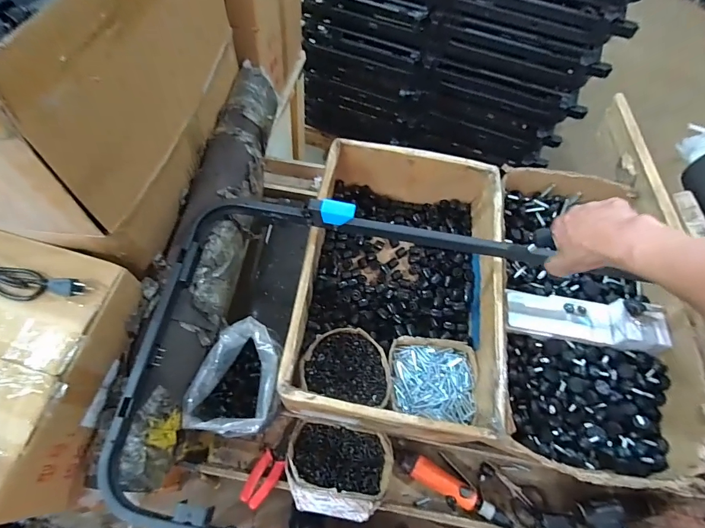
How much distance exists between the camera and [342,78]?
1620 mm

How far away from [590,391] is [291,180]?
79.9cm

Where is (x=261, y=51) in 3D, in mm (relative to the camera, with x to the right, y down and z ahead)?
(-211, -483, 872)

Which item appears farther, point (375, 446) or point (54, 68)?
point (375, 446)

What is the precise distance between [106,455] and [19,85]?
17.15 inches

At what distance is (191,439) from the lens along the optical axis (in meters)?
0.696

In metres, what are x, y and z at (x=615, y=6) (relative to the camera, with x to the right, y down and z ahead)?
(0.679, -0.669, 1.077)

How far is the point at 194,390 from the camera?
22.71 inches

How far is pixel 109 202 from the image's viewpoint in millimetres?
520

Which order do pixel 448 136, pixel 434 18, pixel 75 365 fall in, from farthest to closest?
pixel 448 136, pixel 434 18, pixel 75 365

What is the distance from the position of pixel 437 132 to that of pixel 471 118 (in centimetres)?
13.6

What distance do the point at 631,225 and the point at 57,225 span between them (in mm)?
731

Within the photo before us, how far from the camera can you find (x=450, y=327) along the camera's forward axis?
79.0 cm

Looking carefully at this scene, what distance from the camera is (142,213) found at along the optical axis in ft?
1.960

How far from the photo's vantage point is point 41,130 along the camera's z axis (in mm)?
386

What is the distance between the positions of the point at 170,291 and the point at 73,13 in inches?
14.00

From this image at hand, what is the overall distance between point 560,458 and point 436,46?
4.032ft

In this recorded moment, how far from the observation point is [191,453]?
0.668 m

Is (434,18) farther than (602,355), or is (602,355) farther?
(434,18)

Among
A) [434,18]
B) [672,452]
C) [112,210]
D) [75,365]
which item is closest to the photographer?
[75,365]

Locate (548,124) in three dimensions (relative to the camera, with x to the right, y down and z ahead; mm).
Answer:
(668, -479, 1392)

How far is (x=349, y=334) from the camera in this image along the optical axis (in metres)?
0.717

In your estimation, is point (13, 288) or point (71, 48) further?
point (13, 288)
